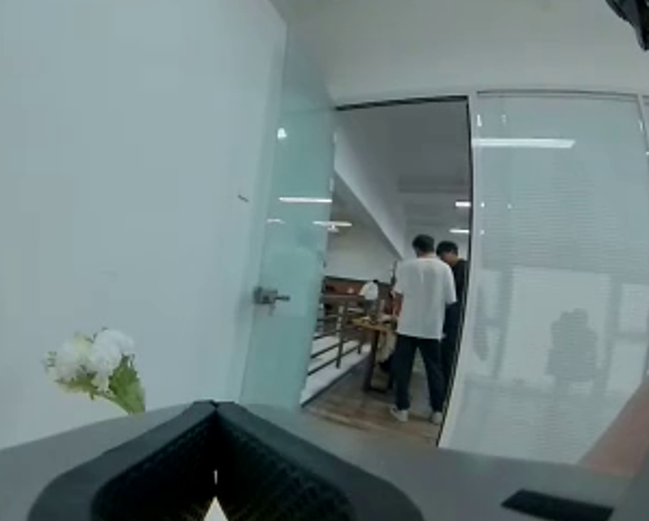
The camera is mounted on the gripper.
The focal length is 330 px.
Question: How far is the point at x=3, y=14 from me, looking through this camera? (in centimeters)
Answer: 37.1 cm.

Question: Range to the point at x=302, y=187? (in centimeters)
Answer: 175.0 cm.

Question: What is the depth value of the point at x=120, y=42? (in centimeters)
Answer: 68.5 cm.

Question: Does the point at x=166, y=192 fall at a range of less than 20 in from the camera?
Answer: Nope.

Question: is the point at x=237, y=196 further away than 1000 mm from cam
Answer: Yep.

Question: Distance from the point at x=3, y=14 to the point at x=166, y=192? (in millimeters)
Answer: 677 mm.

